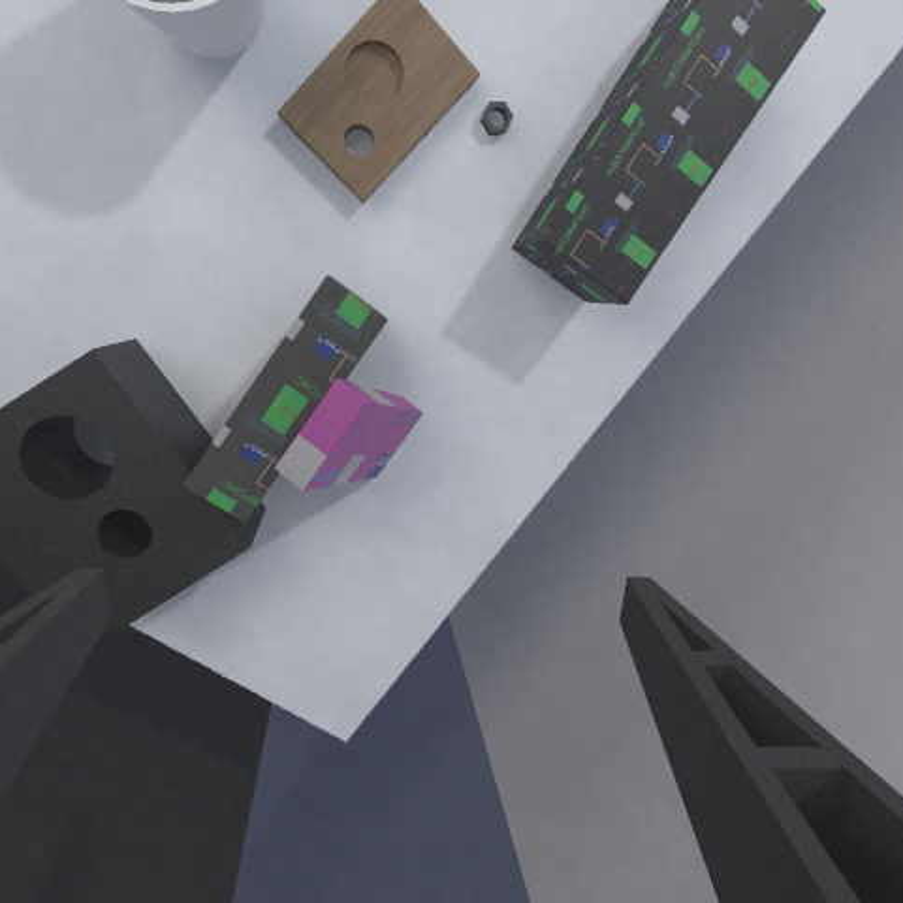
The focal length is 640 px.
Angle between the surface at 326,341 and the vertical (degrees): 90
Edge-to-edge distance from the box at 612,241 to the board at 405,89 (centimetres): 7.0
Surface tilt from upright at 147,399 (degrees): 0
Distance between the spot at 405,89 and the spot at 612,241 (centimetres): 14.4
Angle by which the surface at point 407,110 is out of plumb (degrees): 90
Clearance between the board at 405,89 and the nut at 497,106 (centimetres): 1.4
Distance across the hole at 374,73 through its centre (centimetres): 3.2
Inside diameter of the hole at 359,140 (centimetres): 1.7
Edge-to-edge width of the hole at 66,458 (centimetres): 4.5
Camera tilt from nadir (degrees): 17
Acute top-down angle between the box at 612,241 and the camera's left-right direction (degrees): 57
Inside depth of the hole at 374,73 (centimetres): 0.6
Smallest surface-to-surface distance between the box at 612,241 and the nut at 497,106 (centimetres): 4.1
